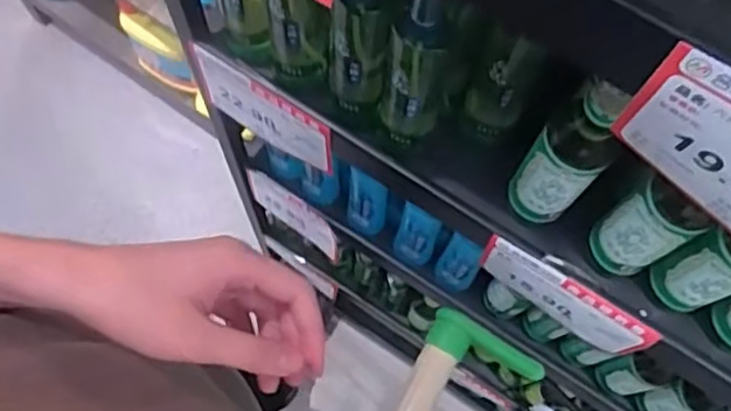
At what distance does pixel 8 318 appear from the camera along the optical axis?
382 mm

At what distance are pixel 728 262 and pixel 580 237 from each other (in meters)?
0.125

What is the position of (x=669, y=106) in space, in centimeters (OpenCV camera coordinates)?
(13.1, -4.2, 31.6)

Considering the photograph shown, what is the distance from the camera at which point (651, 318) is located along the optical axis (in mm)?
563

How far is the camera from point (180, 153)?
1566mm

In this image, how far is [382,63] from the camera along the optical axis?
0.533 metres

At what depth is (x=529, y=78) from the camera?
0.502 m

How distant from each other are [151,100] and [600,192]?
3.850 ft

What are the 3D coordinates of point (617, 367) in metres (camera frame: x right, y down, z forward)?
(0.258, 0.166, 0.753)

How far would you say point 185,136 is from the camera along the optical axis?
5.010 feet

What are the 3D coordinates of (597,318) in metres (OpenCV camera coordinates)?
(0.179, 0.087, 0.568)

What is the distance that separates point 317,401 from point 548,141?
1026mm

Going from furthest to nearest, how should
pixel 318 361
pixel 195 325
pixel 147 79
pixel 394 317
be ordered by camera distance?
pixel 147 79, pixel 394 317, pixel 318 361, pixel 195 325

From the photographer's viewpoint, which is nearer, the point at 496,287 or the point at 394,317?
the point at 496,287

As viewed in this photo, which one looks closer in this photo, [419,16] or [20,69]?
[419,16]

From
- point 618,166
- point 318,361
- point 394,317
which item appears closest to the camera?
point 318,361

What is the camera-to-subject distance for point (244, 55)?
615 millimetres

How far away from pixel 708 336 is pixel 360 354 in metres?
0.902

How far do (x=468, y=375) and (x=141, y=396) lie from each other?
764 millimetres

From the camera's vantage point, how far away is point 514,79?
0.507m

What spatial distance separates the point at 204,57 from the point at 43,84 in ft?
3.876

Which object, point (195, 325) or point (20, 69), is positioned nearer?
point (195, 325)

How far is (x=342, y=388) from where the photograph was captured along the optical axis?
54.82 inches
